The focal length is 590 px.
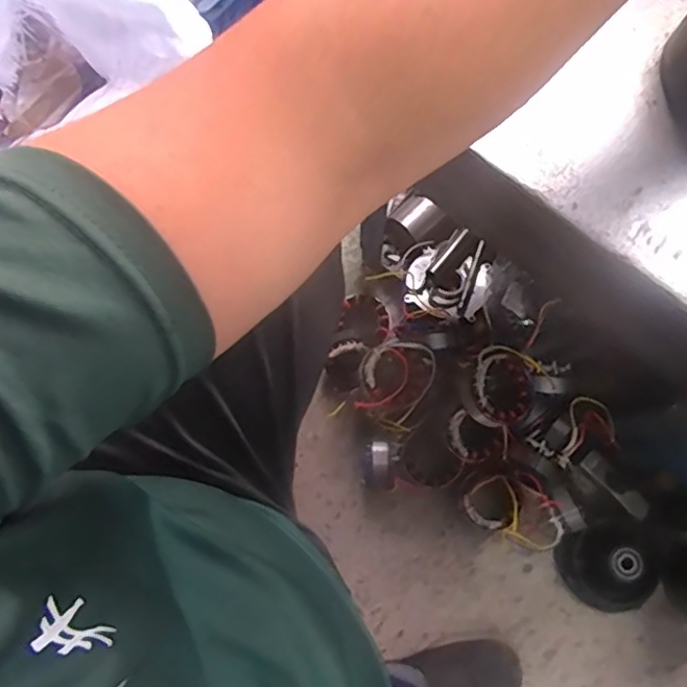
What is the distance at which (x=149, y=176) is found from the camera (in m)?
0.191

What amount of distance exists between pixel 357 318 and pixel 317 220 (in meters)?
0.665

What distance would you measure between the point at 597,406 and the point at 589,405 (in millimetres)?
11

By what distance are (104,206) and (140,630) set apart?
0.197m

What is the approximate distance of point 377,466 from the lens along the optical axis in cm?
80.4

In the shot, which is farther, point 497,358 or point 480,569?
point 480,569

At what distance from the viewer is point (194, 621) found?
1.076 feet

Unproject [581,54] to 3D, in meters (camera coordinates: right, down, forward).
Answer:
(0.208, -0.253, 0.520)

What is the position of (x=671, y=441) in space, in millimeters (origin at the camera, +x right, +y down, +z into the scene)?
(379, 113, 686)

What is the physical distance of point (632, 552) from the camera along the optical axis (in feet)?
2.615

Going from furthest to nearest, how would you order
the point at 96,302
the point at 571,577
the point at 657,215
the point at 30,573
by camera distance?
the point at 571,577 → the point at 657,215 → the point at 30,573 → the point at 96,302

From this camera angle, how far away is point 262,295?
0.230 m

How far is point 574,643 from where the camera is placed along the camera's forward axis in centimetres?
84.1

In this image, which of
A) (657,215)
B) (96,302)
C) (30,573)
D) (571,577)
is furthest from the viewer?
(571,577)

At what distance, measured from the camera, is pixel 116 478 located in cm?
33.7

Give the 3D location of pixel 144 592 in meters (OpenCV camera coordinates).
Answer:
(-0.101, 0.127, 0.303)

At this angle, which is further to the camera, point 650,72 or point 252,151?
point 650,72

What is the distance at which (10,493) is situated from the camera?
0.192 meters

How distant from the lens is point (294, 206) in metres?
0.213

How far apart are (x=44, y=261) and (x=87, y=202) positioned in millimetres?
23

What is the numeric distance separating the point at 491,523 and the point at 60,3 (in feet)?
2.660

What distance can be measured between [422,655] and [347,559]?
0.531 feet

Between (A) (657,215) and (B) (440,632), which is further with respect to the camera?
(B) (440,632)
